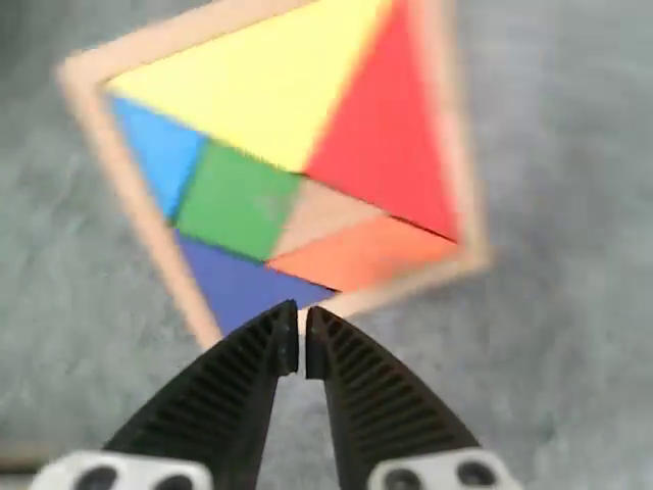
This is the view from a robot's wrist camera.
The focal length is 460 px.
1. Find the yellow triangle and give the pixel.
(256, 83)
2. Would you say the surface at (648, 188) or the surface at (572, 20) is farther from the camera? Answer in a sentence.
That's the surface at (648, 188).
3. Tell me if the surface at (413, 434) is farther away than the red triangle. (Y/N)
N.
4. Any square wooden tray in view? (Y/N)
Y.
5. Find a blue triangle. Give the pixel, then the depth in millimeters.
(158, 148), 161mm
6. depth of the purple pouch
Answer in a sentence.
The camera can't see the purple pouch from here.
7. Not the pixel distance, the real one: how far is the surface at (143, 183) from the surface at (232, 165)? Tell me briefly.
Somewhere around 32mm.
